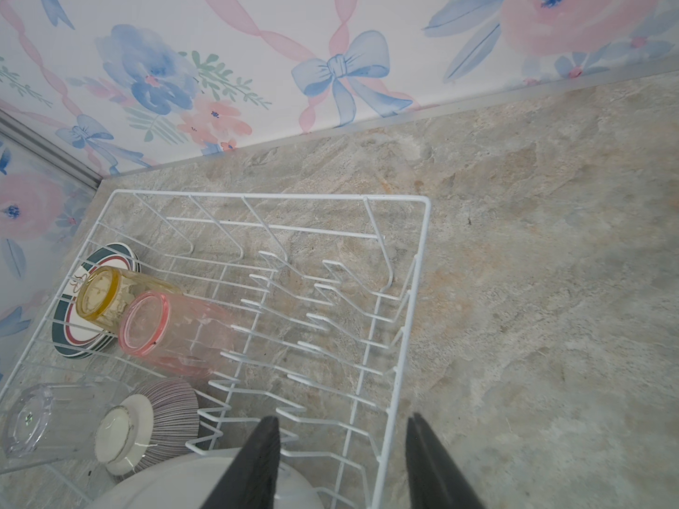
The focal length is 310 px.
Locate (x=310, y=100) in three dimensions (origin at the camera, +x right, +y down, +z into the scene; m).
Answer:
(-0.046, -0.224, 0.489)

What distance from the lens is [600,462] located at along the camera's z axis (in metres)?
0.232

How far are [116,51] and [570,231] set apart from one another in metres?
0.635

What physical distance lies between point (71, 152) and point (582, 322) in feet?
3.142

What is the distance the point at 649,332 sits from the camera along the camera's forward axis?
25.0cm

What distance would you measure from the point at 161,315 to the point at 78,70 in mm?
453

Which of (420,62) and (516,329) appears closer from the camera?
(516,329)

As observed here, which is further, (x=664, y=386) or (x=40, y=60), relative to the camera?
(x=40, y=60)

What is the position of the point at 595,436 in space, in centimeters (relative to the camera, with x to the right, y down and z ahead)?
(19.6, 13.0, 23.8)

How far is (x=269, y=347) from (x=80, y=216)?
68.8 centimetres

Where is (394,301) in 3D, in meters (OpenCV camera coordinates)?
(0.060, 0.049, 0.345)

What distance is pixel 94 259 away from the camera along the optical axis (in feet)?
1.848

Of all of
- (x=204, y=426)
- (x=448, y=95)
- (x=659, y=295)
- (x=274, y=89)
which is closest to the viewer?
(x=659, y=295)

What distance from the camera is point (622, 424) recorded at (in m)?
0.235

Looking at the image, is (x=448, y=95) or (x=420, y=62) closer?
(x=420, y=62)

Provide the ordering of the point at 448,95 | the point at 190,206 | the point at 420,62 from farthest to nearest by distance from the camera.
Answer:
the point at 190,206, the point at 448,95, the point at 420,62

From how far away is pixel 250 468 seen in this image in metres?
0.070

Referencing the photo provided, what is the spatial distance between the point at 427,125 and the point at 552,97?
0.146m

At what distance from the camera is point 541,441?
24.9 centimetres

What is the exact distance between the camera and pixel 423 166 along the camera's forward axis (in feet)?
1.324

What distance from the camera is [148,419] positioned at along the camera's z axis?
32.5 centimetres

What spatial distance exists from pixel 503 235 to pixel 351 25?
29.7 cm

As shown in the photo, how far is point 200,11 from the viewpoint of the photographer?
400 mm
